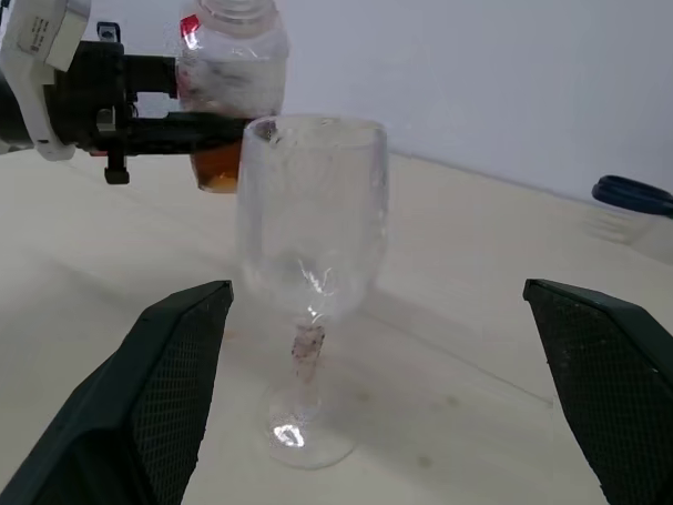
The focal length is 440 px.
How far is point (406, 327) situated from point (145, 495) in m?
0.304

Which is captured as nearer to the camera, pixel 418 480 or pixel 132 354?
pixel 132 354

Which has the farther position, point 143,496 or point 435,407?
point 435,407

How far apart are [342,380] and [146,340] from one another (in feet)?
0.797

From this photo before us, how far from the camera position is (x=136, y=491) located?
0.196ft

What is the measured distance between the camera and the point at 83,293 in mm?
351

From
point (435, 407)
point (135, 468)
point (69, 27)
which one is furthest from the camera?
point (435, 407)

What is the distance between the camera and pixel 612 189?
0.517 metres

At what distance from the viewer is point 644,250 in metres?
0.498

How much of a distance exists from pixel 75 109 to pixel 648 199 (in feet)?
1.844

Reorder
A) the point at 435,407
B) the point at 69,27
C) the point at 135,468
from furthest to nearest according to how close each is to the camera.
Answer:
the point at 435,407 → the point at 69,27 → the point at 135,468

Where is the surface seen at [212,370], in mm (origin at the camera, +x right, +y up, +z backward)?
(-25, -23, -86)

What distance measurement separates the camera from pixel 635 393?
0.222ft

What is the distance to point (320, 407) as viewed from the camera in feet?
0.909

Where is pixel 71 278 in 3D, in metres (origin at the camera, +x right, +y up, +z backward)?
(-0.227, -0.022, -0.369)

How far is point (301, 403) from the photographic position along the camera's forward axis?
279 millimetres

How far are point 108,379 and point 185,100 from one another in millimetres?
236

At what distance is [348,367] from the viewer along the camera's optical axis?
0.308 meters

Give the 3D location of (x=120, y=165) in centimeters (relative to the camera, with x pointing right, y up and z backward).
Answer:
(-12.9, 5.2, -25.8)

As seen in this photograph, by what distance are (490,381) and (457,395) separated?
0.030 m

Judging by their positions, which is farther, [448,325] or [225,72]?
[448,325]

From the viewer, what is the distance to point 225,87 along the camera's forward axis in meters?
0.255
